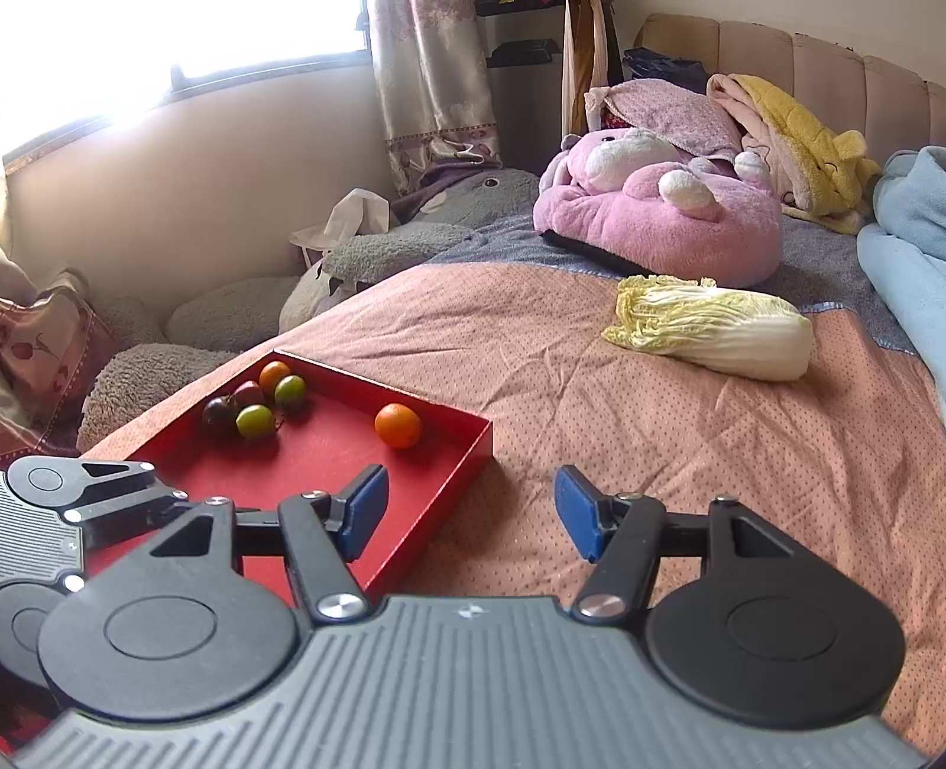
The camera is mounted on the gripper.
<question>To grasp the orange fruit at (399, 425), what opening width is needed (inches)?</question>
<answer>Best guess: 1.4 inches.</answer>
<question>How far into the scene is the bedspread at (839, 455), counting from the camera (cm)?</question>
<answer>24.8 centimeters or so.</answer>
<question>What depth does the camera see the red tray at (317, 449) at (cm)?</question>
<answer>Around 33.1 centimeters.</answer>
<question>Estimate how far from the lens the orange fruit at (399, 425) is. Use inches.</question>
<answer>12.4 inches or so.</answer>
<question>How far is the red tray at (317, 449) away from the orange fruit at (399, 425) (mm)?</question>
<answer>Around 75 millimeters.</answer>
